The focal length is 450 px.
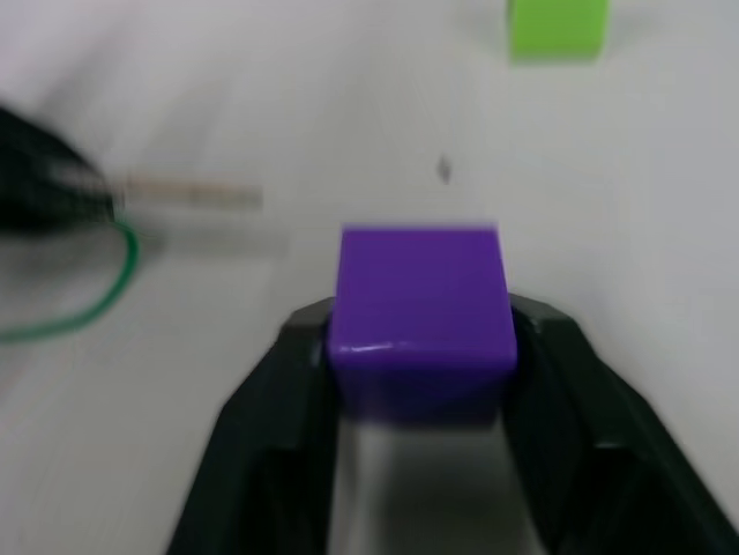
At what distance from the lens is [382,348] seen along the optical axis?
0.236 ft

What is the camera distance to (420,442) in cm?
8.6

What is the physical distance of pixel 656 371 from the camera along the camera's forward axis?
0.282 ft

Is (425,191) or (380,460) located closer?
(380,460)

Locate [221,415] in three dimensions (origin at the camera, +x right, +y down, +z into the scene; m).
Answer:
(-0.020, 0.019, 0.062)

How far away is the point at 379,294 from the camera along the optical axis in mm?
77

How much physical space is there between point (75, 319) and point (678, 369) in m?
0.14

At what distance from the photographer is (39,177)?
0.10 m

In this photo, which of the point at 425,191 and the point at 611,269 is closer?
the point at 611,269

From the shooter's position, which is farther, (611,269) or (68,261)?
(68,261)

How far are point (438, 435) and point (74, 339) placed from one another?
9.3cm

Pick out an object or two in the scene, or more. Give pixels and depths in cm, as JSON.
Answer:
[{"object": "purple block", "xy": [424, 305], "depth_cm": 7.6}]

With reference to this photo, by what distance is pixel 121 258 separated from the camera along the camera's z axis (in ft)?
0.41

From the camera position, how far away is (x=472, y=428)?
85 millimetres

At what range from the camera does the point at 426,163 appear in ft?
0.42

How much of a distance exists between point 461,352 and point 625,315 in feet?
0.15

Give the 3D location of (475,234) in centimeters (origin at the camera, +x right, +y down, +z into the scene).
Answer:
(1.9, -0.7, 8.2)

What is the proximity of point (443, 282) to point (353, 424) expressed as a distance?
0.03 metres
